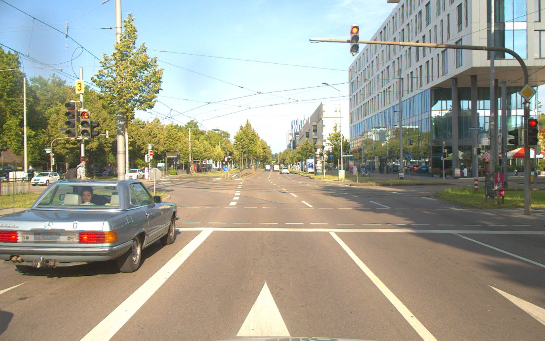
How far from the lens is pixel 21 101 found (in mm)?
57289

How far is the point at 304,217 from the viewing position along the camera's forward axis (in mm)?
14203

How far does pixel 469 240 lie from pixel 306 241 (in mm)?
3572

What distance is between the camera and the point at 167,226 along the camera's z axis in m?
8.30

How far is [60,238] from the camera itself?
5838mm

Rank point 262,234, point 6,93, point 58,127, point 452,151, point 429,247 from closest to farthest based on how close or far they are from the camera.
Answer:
point 429,247 < point 262,234 < point 452,151 < point 6,93 < point 58,127

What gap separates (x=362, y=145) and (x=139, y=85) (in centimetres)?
5463

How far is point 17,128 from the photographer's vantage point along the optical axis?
189ft

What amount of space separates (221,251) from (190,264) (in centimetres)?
129

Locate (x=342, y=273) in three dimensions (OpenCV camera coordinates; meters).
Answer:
(0.95, 1.45, 6.63)

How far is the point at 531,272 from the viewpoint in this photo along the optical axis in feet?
22.7

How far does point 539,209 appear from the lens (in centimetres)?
1607

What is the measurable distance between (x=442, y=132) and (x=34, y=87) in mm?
67193

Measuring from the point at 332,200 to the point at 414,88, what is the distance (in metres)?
47.9

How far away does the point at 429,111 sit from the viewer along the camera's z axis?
190ft

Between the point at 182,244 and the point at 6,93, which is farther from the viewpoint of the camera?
the point at 6,93

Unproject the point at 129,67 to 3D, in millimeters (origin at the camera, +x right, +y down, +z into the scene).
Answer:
(-5693, -3704, 17748)

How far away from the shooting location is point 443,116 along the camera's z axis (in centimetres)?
5744

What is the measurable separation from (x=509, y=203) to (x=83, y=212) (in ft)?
54.7

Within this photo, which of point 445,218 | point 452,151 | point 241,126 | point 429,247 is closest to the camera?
point 429,247

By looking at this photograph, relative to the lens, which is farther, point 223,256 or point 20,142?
point 20,142

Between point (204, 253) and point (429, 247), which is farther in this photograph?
point (429, 247)

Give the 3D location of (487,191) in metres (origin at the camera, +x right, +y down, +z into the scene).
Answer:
(8.55, 0.91, 18.62)
